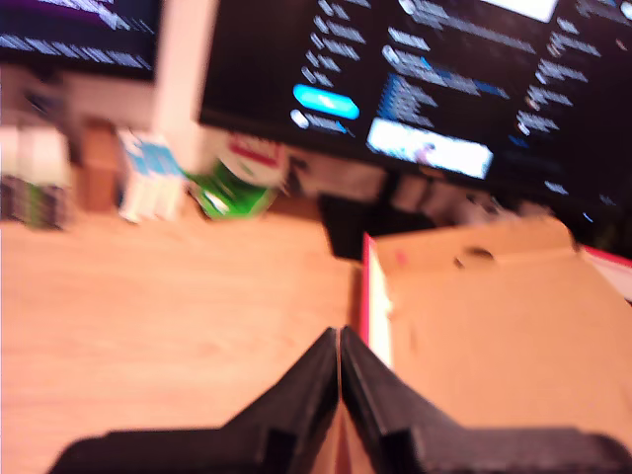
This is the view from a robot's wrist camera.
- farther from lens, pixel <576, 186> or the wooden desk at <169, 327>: Pixel <576, 186>.
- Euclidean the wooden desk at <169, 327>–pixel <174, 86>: 327 mm.
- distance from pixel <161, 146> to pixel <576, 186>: 512 mm.
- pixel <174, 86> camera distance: 544 mm.
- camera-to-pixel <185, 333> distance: 351 mm.
